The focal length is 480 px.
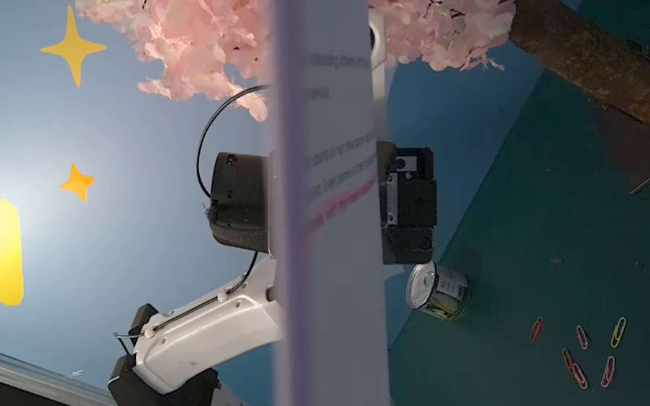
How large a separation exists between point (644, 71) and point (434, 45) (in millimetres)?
222

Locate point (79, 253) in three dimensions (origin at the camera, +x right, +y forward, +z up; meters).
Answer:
(-0.452, 0.849, -0.085)

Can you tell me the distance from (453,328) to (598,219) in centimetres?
26.4

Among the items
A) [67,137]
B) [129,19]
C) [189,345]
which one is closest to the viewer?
[129,19]

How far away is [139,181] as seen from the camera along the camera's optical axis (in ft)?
2.690

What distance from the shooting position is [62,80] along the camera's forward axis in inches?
29.81

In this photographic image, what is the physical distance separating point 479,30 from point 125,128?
0.582 meters

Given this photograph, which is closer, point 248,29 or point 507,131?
point 248,29

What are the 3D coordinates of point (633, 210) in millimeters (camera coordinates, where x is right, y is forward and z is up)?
(324, 545, -8)

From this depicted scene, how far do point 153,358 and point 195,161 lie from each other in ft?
1.321

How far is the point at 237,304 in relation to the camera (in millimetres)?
446

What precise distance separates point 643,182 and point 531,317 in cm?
18.9

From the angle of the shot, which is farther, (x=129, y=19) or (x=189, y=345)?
(x=189, y=345)

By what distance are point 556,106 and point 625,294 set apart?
0.308m

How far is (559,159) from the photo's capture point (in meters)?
0.686

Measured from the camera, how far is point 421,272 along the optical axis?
0.777 meters

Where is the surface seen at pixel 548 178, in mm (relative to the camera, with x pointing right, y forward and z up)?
(300, 690, 31)

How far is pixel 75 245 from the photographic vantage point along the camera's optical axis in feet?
2.764

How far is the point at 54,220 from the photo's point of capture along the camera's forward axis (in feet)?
2.704

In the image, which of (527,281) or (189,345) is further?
(527,281)

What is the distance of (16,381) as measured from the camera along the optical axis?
0.891 metres

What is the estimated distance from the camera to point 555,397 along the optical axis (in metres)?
0.545

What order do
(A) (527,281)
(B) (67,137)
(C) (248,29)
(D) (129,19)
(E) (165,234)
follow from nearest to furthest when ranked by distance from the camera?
(C) (248,29), (D) (129,19), (A) (527,281), (B) (67,137), (E) (165,234)
